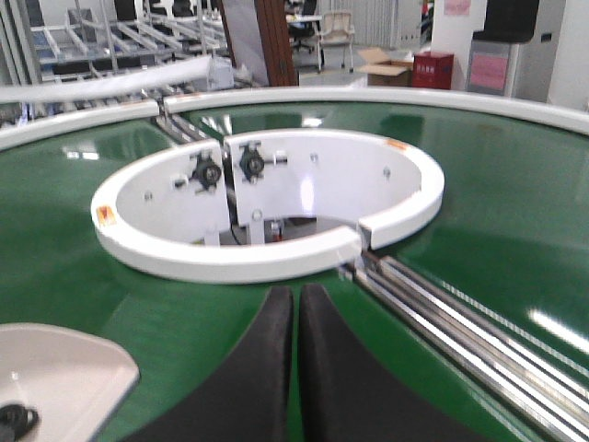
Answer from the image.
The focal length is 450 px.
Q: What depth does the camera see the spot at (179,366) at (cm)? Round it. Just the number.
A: 48
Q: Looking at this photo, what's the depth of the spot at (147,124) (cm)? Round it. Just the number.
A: 139
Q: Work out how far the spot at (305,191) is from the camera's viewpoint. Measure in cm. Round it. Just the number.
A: 115
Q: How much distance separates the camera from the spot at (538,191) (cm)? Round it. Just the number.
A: 85
